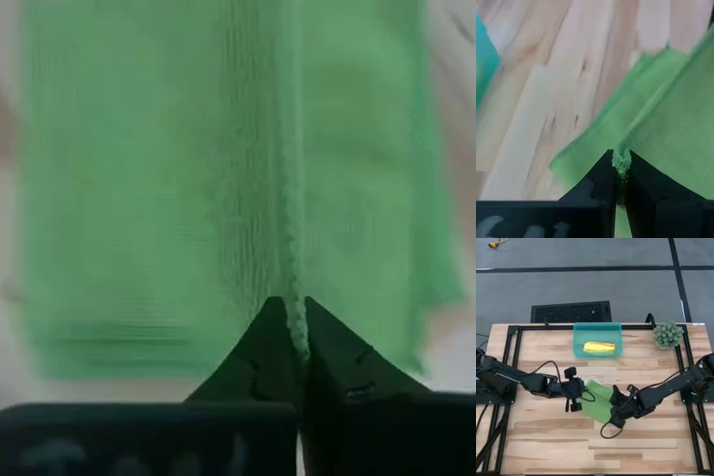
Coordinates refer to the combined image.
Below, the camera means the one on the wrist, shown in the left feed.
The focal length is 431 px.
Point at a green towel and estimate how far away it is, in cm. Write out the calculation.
Position in the image: (175, 186)
Opposite edges: (20, 188), (444, 188)
Apparent size = 444 - 20 = 424 px
Actual size ≈ 17.3 cm
Distance from the camera = focal length · actual size / apparent size = 431 · 17.3 / 424 = 17.6 cm
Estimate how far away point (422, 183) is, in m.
0.174
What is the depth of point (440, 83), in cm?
17.9
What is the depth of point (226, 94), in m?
0.175
